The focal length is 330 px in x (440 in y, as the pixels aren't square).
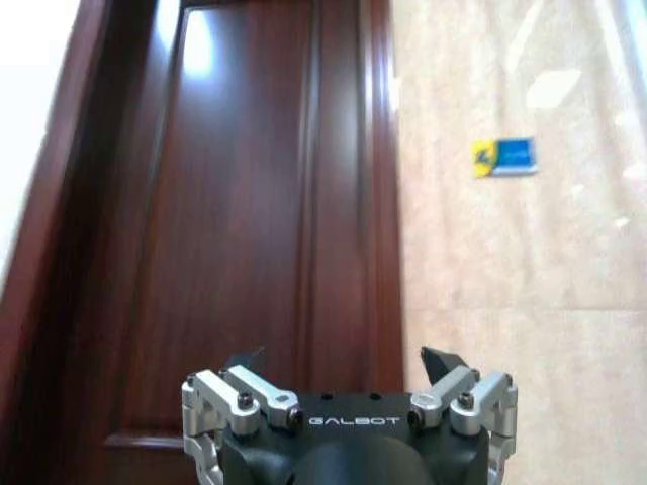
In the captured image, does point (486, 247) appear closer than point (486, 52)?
Yes

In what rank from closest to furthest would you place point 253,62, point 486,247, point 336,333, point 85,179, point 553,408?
point 553,408 < point 486,247 < point 336,333 < point 85,179 < point 253,62

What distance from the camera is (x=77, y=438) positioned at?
70.9 cm

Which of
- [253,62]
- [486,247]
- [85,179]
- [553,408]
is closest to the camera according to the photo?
[553,408]

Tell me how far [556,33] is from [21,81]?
1182mm

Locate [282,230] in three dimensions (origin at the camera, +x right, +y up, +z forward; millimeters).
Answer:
(-104, 36, 786)

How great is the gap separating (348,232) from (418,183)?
0.576 feet

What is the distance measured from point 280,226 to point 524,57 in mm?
623

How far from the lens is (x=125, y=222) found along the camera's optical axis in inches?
33.51

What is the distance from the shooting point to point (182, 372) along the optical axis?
73.4cm

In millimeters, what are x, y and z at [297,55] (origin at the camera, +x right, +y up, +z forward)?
(-81, 420, 935)

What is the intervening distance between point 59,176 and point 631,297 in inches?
46.83

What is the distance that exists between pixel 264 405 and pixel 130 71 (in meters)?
1.062

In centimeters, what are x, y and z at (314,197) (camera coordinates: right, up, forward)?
(-2.7, 9.7, 79.6)

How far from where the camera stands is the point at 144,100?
93.3 centimetres

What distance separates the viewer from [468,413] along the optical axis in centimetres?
12.2

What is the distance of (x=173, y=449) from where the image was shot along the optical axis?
27.10 inches

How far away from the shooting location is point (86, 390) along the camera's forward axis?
2.400 ft

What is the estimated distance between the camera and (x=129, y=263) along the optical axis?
0.821 meters

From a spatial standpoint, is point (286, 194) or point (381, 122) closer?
point (381, 122)

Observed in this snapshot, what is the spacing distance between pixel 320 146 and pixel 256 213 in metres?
0.207

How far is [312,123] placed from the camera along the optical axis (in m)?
0.859

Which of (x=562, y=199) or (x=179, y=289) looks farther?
(x=179, y=289)
